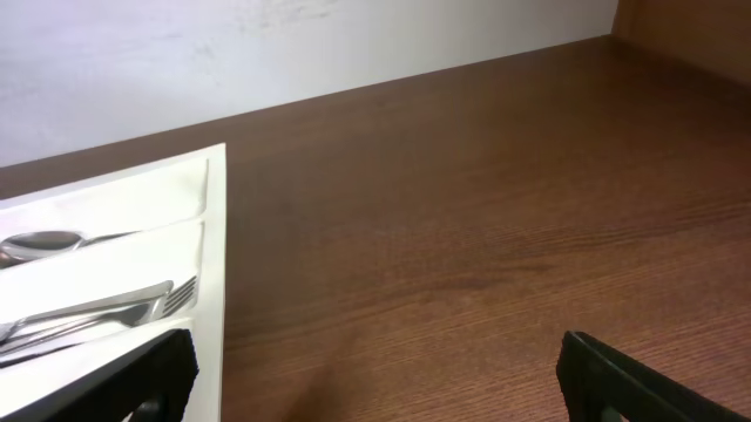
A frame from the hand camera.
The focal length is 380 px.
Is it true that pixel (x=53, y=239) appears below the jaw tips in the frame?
no

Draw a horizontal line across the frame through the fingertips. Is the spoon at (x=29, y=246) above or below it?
above

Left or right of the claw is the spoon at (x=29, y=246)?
left

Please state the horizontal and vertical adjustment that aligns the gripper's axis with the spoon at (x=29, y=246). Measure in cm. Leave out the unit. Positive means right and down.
-32.6, 10.9

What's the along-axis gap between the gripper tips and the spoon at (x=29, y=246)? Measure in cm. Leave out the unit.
23.6

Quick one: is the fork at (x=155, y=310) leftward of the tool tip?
yes

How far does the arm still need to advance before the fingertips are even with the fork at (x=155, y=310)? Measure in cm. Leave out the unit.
16.7

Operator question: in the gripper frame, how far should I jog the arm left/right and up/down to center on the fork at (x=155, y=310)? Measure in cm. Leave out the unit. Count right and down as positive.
-17.3, 12.6

